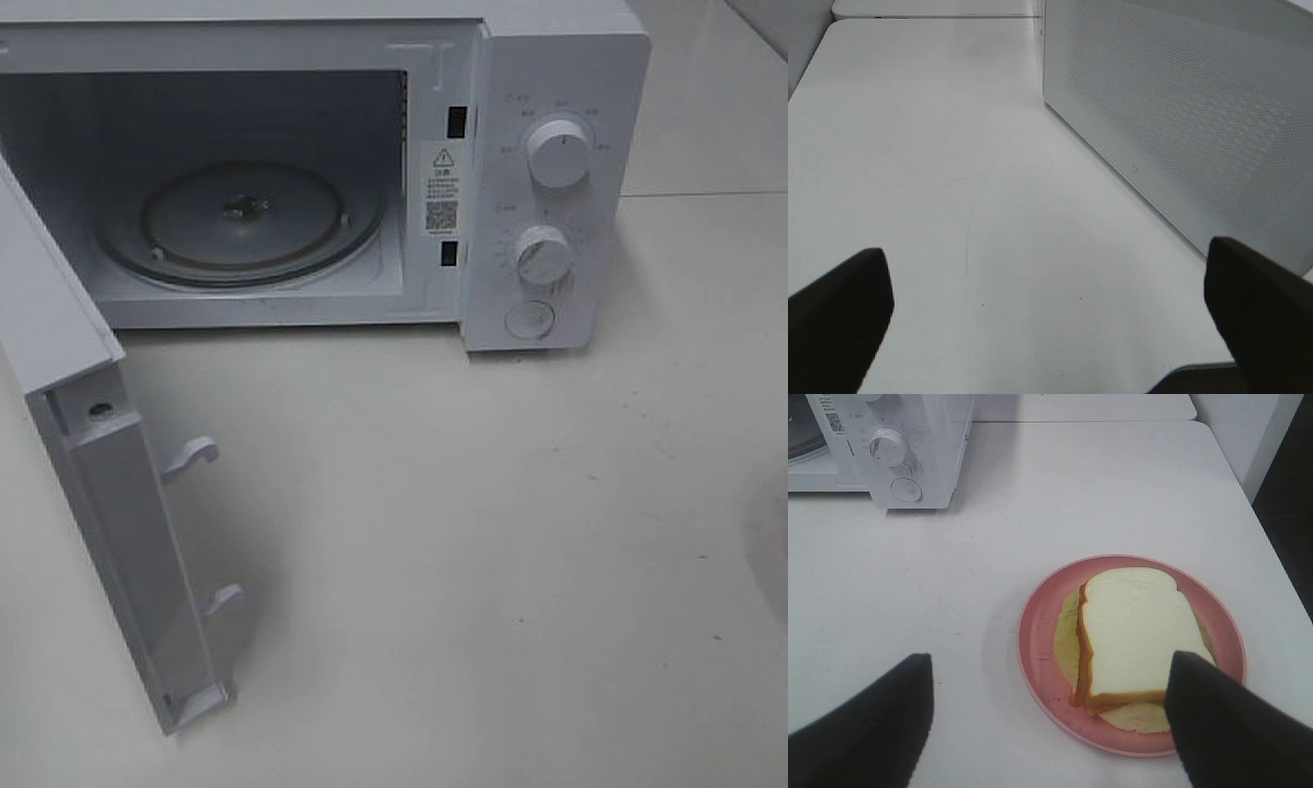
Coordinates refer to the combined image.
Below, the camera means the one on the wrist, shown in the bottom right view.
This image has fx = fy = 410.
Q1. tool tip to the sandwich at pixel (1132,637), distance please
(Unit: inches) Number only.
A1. 9.7

